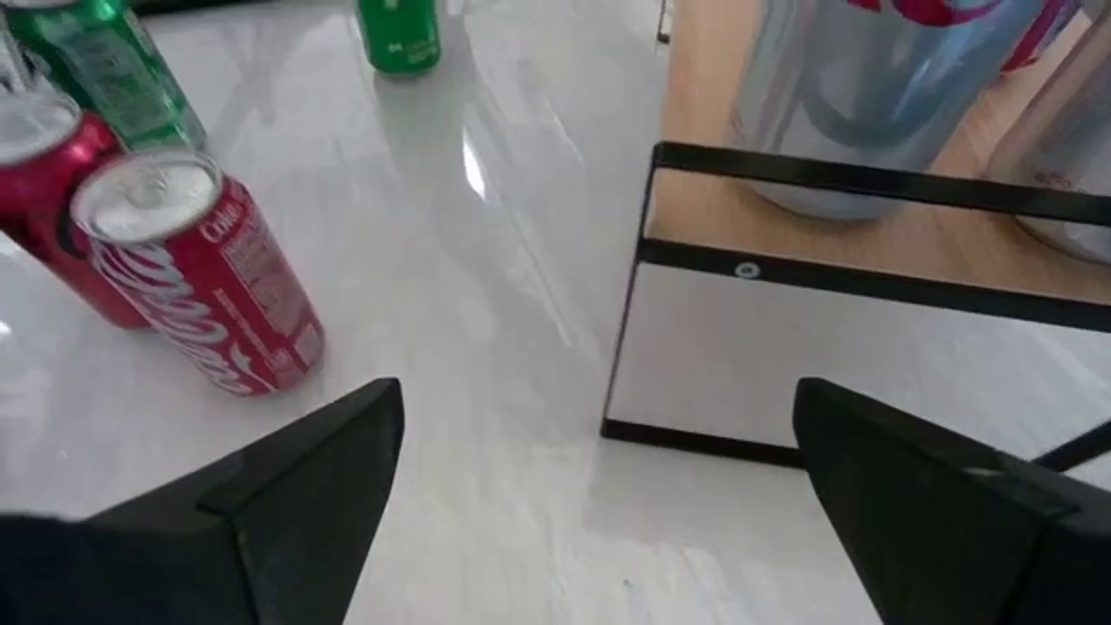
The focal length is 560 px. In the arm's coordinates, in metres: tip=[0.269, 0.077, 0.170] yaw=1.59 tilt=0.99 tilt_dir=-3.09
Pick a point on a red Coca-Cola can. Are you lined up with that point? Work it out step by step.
Red Coca-Cola can: at (186, 254)
Where the gripper would land, going straight down: (595, 585)
Error right in the image ≈ -0.159 m
Error up in the image ≈ 0.099 m
Image right, in the arm's axes = (cos(yaw), sin(yaw)) = (cos(1.59), sin(1.59)) = (-0.019, 1.000)
Image up, in the arm's axes = (-sin(yaw), cos(yaw)) = (-1.000, -0.019)
Move = error right × image right + error up × image up = -0.159 × (-0.019, 1.000) + 0.099 × (-1.000, -0.019) = (-0.096, -0.161) m
Goal = tip + move = (0.269, 0.077) + (-0.096, -0.161) = (0.173, -0.084) m
Length of the move = √((-0.096)² + (-0.161)²) = 0.187 m
Lined up (within 0.02 m)? 0.187 ≥ 0.02, so no
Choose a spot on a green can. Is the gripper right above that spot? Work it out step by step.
Green can: at (400, 35)
Where the gripper would land, going straight down: (595, 585)
Error right in the image ≈ -0.143 m
Error up in the image ≈ 0.398 m
Image right, in the arm's axes = (cos(yaw), sin(yaw)) = (cos(1.59), sin(1.59)) = (-0.019, 1.000)
Image up, in the arm's axes = (-sin(yaw), cos(yaw)) = (-1.000, -0.019)
Move = error right × image right + error up × image up = -0.143 × (-0.019, 1.000) + 0.398 × (-1.000, -0.019) = (-0.395, -0.151) m
Goal = tip + move = (0.269, 0.077) + (-0.395, -0.151) = (-0.126, -0.074) m
Length of the move = √((-0.395)² + (-0.151)²) = 0.423 m
Lined up (within 0.02 m)? 0.423 ≥ 0.02, so no
